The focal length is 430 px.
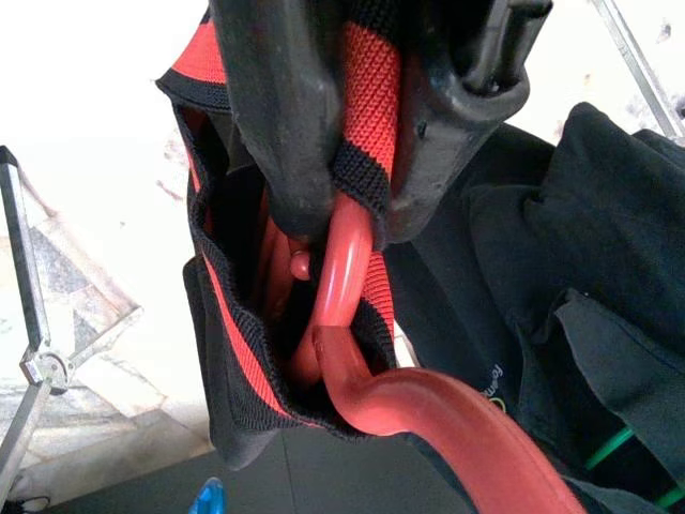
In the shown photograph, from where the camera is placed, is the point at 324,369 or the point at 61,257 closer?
the point at 324,369

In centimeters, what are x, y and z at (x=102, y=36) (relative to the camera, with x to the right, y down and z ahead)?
(-37.8, -35.9, 66.9)

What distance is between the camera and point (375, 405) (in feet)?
0.21

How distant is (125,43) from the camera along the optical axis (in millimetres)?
681

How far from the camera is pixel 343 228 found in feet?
0.22

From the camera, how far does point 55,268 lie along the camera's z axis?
2.970 ft

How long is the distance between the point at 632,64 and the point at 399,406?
94.6cm

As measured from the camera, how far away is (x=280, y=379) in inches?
3.11

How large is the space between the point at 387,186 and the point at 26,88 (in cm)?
85.9

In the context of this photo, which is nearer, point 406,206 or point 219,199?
point 406,206

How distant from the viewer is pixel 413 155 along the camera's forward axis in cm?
6.1

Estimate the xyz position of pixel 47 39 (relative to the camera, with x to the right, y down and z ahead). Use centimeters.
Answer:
(-45.4, -34.8, 65.4)

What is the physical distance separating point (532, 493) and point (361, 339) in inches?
1.37

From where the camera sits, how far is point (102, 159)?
789 mm

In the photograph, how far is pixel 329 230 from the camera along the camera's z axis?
0.08 metres

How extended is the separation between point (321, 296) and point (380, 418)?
0.88 inches

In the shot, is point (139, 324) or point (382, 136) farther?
point (139, 324)
